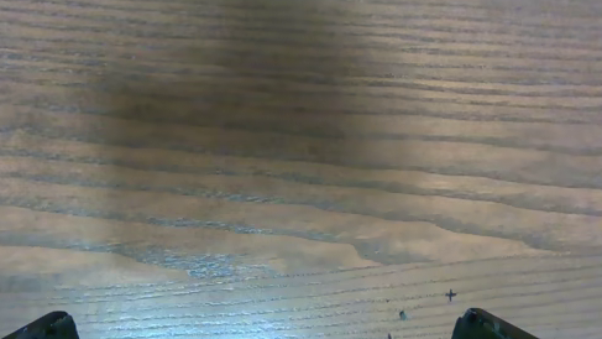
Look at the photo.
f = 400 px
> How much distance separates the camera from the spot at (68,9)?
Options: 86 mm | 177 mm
177 mm
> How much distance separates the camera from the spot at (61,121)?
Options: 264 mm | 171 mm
171 mm
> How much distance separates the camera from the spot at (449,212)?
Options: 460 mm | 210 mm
210 mm
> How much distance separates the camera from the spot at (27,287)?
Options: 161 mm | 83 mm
161 mm
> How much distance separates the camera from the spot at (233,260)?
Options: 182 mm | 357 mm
182 mm
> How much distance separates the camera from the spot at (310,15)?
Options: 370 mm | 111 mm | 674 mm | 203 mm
203 mm
